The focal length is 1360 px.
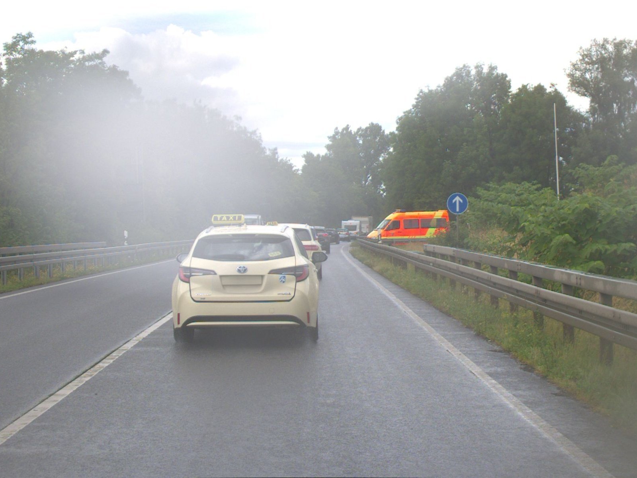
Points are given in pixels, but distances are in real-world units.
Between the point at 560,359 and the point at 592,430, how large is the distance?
3.26 metres

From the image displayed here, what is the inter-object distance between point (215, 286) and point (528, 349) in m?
3.60

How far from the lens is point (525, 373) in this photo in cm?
1374

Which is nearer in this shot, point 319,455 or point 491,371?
point 319,455

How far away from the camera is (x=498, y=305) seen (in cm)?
2126

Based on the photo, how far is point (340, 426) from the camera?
10.2m

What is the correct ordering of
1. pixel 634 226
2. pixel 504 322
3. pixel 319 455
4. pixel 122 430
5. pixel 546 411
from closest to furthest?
pixel 319 455 → pixel 122 430 → pixel 546 411 → pixel 504 322 → pixel 634 226

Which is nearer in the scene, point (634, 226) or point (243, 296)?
point (243, 296)

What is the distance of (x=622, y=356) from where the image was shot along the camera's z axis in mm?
13904

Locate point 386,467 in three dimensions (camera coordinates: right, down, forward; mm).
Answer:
(415, 1387, 8366)

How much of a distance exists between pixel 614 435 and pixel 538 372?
4.06m

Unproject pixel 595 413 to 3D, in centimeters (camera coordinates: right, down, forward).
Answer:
(220, 138, 1085)

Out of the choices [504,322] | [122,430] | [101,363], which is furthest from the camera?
[504,322]

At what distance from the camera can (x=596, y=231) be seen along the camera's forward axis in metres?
27.0

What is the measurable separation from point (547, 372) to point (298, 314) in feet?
10.3

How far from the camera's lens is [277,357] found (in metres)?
15.1

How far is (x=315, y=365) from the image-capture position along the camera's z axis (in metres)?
15.6

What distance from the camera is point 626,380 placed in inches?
480

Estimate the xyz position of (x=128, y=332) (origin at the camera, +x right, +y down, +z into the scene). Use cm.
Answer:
(-255, 125, 1824)

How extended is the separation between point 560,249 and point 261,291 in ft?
50.0

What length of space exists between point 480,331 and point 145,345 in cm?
467

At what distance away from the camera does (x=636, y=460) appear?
8.63 m

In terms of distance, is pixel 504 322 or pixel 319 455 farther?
pixel 504 322
